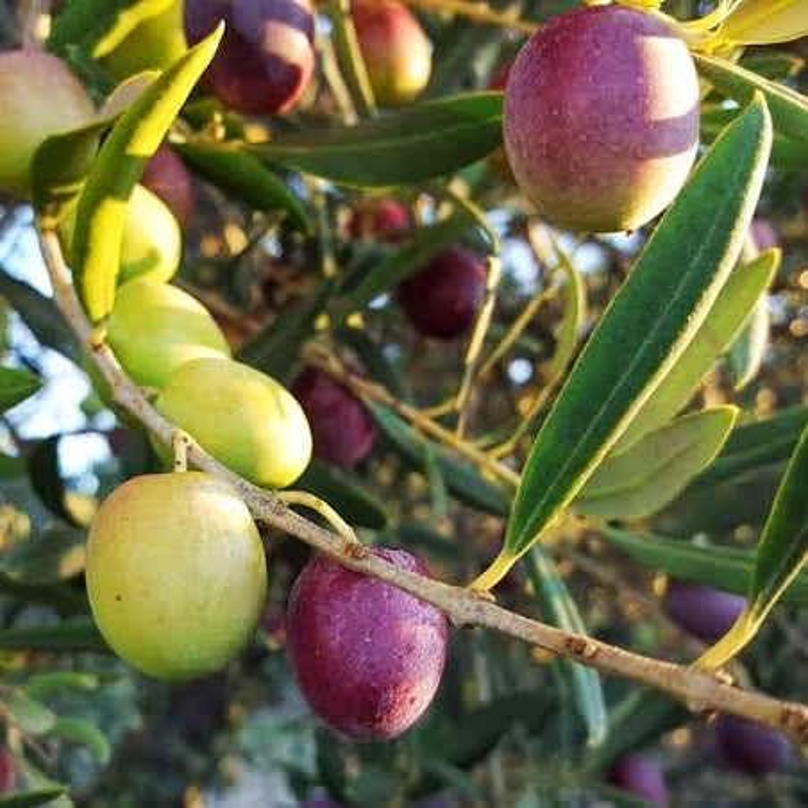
What is the direct line distance between the olive stem at pixel (x=320, y=510) and the olive leaf at pixel (x=644, y=328)?
Options: 19mm | 160mm | 79mm | 39mm
-> 39mm
Camera distance of the olive stem at pixel (x=320, y=510)?
Options: 234mm | 375mm | 146mm
-> 234mm
Does a 37mm opening suffice to grasp the green olive at pixel (x=176, y=574) across its width?
Options: No | Yes
-> Yes
Could a parallel gripper set to 10mm close around the unripe olive at pixel (x=601, y=118)?
Options: Yes | No
-> No
Determine the length of the olive leaf at pixel (x=644, y=328).
Options: 26mm | 124mm | 270mm | 57mm
-> 57mm
